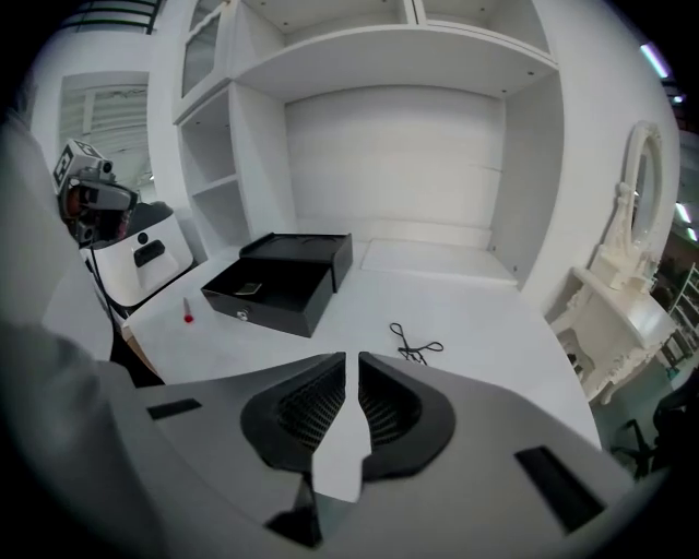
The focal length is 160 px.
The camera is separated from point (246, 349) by 21 centimeters.
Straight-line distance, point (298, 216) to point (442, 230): 51 centimeters.
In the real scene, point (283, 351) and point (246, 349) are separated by 6 centimeters, point to point.
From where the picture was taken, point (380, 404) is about 8 centimeters away.
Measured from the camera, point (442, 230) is 48 centimeters away.
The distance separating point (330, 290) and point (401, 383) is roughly 25 centimeters.
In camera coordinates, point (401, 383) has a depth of 7 centimeters.
